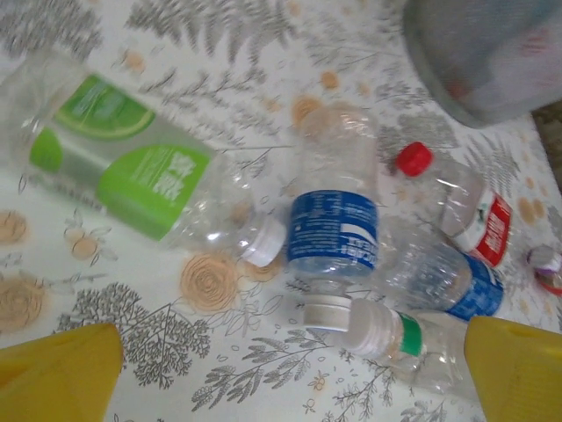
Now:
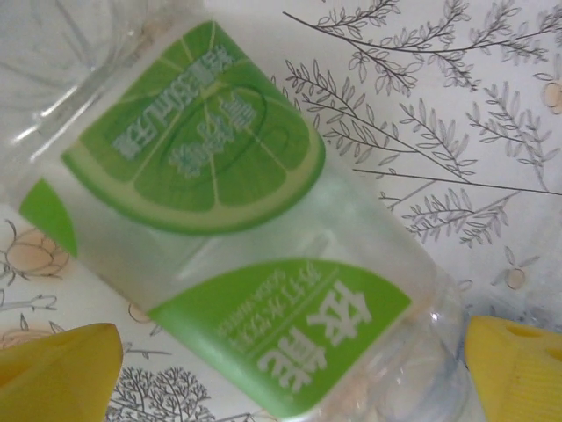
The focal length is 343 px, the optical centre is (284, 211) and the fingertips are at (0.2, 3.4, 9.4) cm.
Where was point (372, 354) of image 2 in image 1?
[203, 179]
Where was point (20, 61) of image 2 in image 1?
out of view
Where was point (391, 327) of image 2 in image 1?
[206, 168]
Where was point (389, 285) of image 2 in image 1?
[199, 152]
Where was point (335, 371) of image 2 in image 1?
[189, 188]
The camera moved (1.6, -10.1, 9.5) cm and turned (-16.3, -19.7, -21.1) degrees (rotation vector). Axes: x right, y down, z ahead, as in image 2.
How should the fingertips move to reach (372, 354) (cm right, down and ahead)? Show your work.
Match in image 1: (203, 179)
Lens distortion: small
With the camera's turn undone = (203, 179) rotated by (16.3, 19.7, 21.1) degrees = (356, 70)
Parallax in y = 70 − 354 = -284 px
Pixels from centre = 70 − 211 = -141 px
Depth = (focal length × move down − pixels from centre × move ahead) / parallax = (343 × (-10.1) − (-141) × 9.5) / (-284) = (-3464.3 − (-1339.5)) / (-284) = -2124.8 / (-284) = 7.5 cm
Right of the camera = (x − centre x) × depth / focal length = (372 − 284) × 7.5 / 343 = 1.9 cm
Down from the camera = (y − centre y) × depth / focal length = (354 − 211) × 7.5 / 343 = 3.1 cm
Offset = (right, down, depth) − fingertips = (1.9, 3.1, 7.5) − (0.2, 3.4, 9.4) = (1.7, -0.3, -1.9) cm
Between the fingers? maybe
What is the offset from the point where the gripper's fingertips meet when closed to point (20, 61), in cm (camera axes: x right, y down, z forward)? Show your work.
Match in image 1: out of view, so can't triangulate
Depth ≈ 10.2 cm
Right of the camera = (x − centre x) × depth / focal length = (20 − 284) × 10.2 / 343 = -7.9 cm
Down from the camera = (y − centre y) × depth / focal length = (61 − 211) × 10.2 / 343 = -4.5 cm
Offset = (right, down, depth) − fingertips = (-7.9, -4.5, 10.2) − (0.2, 3.4, 9.4) = (-8.1, -7.9, 0.8) cm
Between the fingers? no
